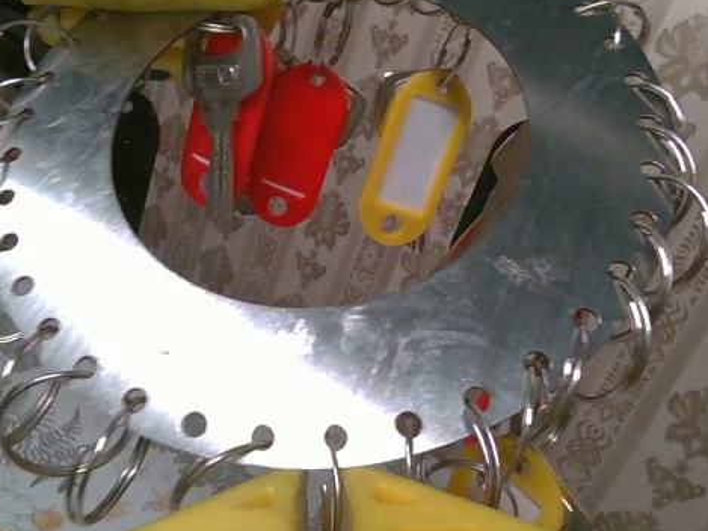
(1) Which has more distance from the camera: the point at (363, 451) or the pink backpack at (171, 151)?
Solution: can't see any pink backpack
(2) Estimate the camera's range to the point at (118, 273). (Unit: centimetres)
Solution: roughly 10.5 cm
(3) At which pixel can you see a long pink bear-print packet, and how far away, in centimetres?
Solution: not in this picture
